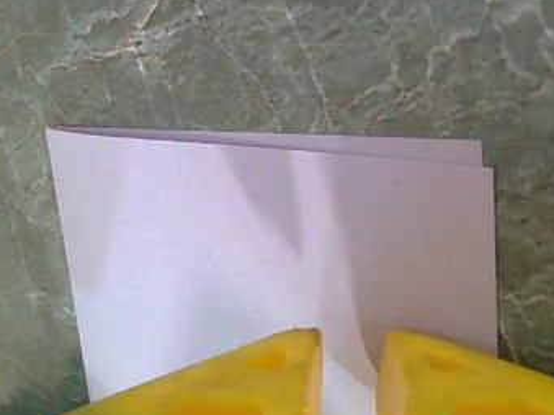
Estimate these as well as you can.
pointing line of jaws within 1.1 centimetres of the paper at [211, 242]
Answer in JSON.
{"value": false}
